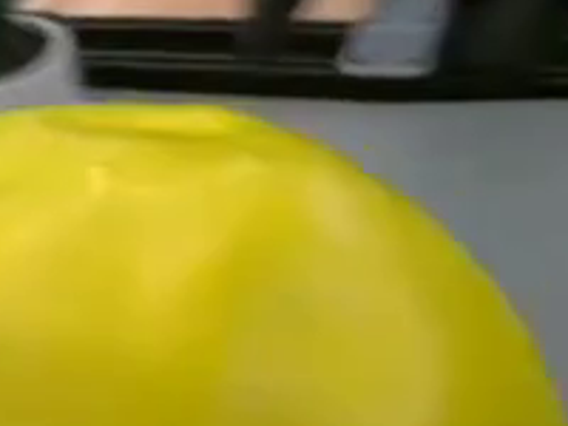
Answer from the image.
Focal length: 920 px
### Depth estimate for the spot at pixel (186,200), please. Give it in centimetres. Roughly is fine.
7 centimetres

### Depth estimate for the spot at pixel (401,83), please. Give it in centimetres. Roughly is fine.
64 centimetres

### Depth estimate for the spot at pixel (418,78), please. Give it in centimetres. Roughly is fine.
64 centimetres

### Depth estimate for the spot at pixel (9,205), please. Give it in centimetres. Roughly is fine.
7 centimetres

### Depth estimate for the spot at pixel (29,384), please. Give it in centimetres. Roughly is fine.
6 centimetres

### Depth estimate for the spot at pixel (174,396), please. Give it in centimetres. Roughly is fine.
6 centimetres

